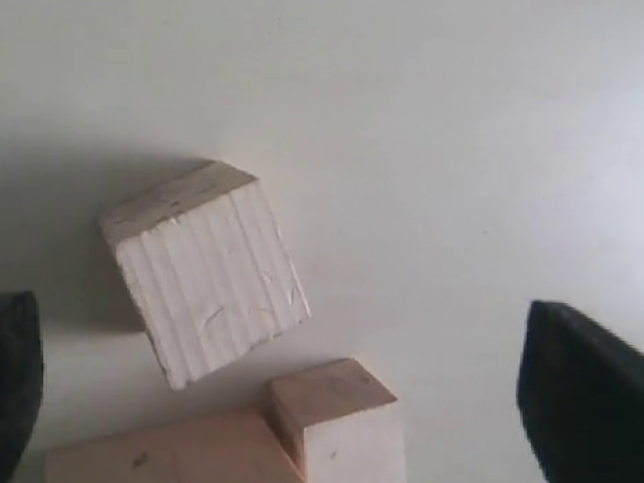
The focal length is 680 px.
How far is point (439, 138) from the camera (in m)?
0.291
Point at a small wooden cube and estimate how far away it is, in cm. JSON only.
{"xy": [339, 422], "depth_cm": 24.5}
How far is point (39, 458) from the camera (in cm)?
24.7
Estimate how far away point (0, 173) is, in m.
0.231
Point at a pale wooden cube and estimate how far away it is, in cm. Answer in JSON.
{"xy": [212, 282], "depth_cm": 21.1}
